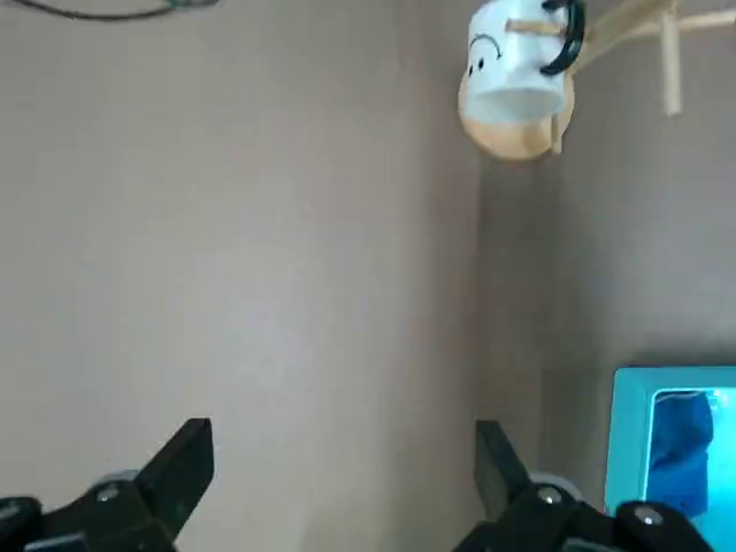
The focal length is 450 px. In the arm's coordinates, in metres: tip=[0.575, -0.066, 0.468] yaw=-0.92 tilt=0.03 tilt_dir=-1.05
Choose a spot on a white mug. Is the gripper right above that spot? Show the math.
White mug: pixel (514, 75)
Going straight down, the gripper lands at: (359, 274)
Gap right in the picture ≈ 0.137 m
Gap up in the picture ≈ 0.196 m
Picture right, in the arm's axes = (cos(yaw), sin(yaw)) = (cos(-0.92), sin(-0.92)) = (0.606, -0.796)
Picture up, in the arm's axes = (-sin(yaw), cos(yaw)) = (0.796, 0.606)
Move = gap right · picture right + gap up · picture up = 0.137 · (0.606, -0.796) + 0.196 · (0.796, 0.606) = (0.239, 0.010) m
Goal = tip + move = (0.575, -0.066) + (0.239, 0.010) = (0.814, -0.056) m
Length of the move = √(0.239² + 0.010²) = 0.239 m
Lined up (within 0.02 m)? 0.239 ≥ 0.02, so no
